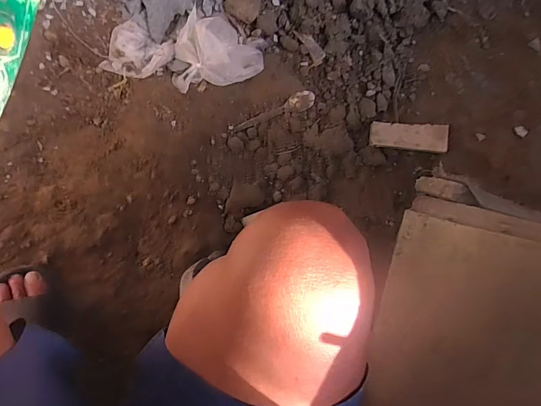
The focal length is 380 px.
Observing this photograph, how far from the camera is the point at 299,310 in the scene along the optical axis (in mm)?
228

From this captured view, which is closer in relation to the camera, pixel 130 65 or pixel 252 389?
pixel 252 389

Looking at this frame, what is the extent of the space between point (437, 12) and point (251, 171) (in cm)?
40.2

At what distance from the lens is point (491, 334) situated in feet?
1.241

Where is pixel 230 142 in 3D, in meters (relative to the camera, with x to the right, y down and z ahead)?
(-0.067, -0.102, 0.634)

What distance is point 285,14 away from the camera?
66.2 centimetres

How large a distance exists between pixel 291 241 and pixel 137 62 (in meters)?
0.492

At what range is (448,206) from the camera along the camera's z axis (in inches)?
19.80

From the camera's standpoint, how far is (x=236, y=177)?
64.1 centimetres

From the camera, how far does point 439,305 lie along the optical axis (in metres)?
0.460

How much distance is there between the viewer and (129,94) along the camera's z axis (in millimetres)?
595

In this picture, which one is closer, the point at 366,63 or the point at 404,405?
the point at 404,405

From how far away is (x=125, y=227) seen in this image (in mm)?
601

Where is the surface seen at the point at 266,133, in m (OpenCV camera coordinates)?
(-0.008, -0.117, 0.643)

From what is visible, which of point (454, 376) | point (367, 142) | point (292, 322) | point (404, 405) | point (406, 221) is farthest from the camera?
point (367, 142)

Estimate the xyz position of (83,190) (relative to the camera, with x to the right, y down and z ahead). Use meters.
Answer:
(-0.292, -0.019, 0.577)

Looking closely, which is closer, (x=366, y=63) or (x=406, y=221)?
(x=406, y=221)

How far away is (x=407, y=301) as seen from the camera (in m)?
0.512

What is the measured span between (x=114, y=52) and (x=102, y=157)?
169 mm

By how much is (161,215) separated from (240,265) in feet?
1.302

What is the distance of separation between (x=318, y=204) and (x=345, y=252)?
42mm

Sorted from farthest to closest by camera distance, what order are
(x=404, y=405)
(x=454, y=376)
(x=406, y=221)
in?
1. (x=406, y=221)
2. (x=404, y=405)
3. (x=454, y=376)

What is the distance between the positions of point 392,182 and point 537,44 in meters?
0.311
